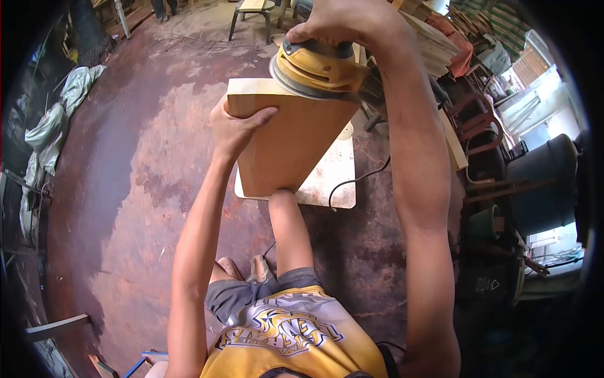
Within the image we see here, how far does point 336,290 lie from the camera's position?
1.055 metres

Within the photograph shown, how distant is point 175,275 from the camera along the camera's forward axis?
259 mm

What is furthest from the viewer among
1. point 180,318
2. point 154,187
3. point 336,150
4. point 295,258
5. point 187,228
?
point 154,187

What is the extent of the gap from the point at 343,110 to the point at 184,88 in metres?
1.524

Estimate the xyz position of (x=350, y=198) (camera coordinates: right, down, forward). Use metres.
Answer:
(0.243, -0.001, 0.810)

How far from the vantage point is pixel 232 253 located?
40.27 inches

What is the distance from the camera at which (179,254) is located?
0.881ft

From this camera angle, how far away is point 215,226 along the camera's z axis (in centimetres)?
30.1

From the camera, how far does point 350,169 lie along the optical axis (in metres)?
0.836

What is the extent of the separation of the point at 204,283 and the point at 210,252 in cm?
6.0

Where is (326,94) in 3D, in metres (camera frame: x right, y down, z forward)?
(0.045, -0.143, 0.239)

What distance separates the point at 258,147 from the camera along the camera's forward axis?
15.02 inches

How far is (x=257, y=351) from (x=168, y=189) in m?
1.126

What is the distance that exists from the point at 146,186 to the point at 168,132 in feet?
1.325

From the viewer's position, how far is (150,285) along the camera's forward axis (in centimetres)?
83.0

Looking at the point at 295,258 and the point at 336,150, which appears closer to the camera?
the point at 295,258

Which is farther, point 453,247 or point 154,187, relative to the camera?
point 453,247

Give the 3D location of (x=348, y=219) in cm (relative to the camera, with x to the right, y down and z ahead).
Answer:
(33.9, 12.9, 118.6)

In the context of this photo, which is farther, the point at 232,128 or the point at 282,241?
the point at 282,241

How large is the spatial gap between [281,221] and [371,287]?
3.085ft

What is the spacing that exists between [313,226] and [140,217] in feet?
3.555

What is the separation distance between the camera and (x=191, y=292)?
256 mm

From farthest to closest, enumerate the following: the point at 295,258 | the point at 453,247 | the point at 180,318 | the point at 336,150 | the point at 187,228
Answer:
the point at 453,247, the point at 336,150, the point at 295,258, the point at 187,228, the point at 180,318
